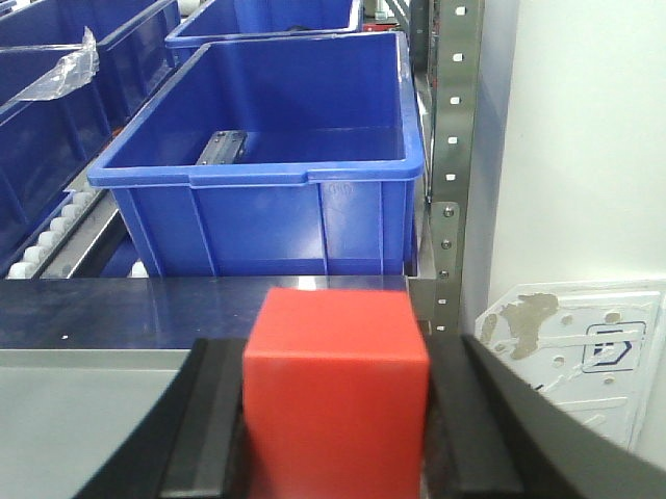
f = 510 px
Q1. Order the red block near x=333, y=374 and point x=408, y=72 by distance to the camera: which is closest?
A1. The red block near x=333, y=374.

Q2. Between point x=501, y=343 and point x=128, y=455, which is further from where the shot was taken?
A2. Point x=501, y=343.

Q3. Find the real distance, not the image one, between point x=219, y=466 and the red block near x=333, y=374. No need to be exact.
A3. 2 cm.

Q4. Which one is more in the foreground, point x=431, y=336 or point x=219, y=466?
A4. Point x=219, y=466.

Q5. What's the camera's distance to point x=605, y=232? No need to be exact.
A5. 76 cm.

